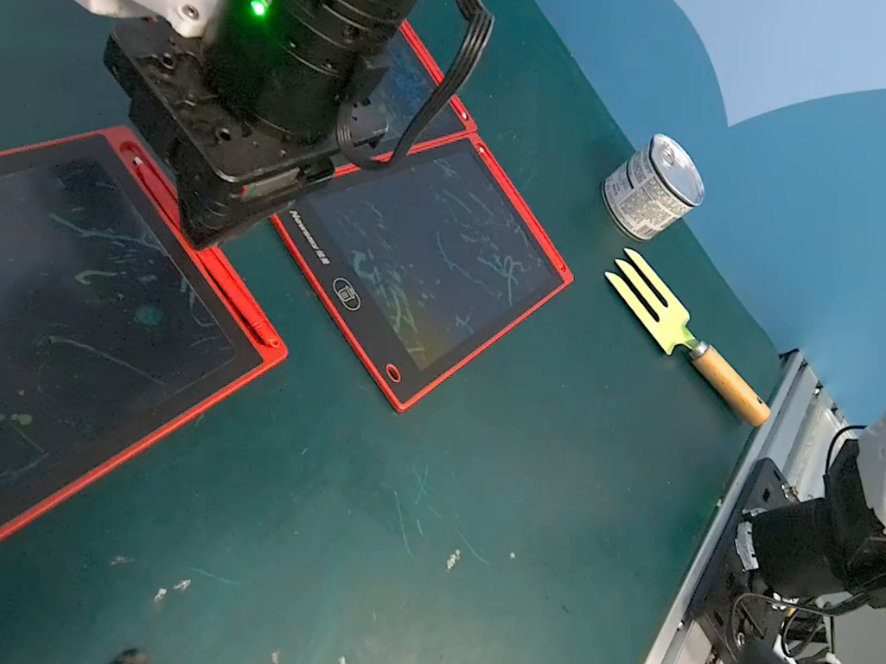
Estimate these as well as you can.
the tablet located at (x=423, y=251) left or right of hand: left
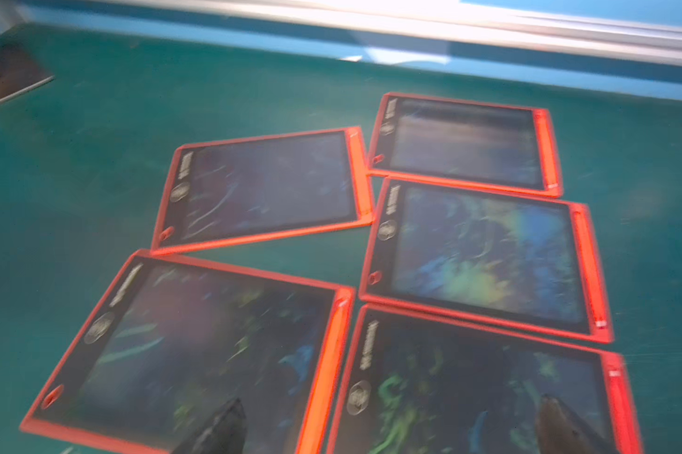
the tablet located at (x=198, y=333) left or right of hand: left
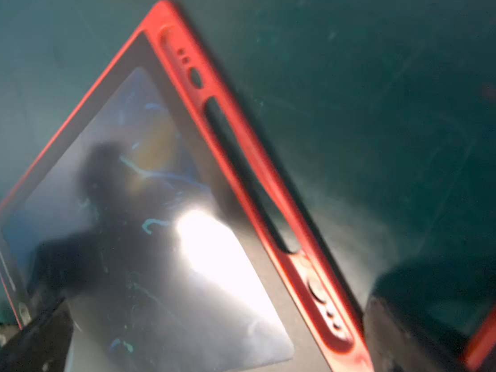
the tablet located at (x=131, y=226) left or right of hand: left
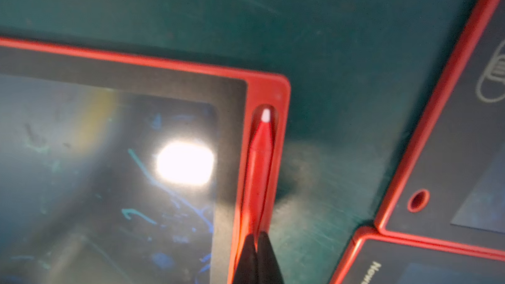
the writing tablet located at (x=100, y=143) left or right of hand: left
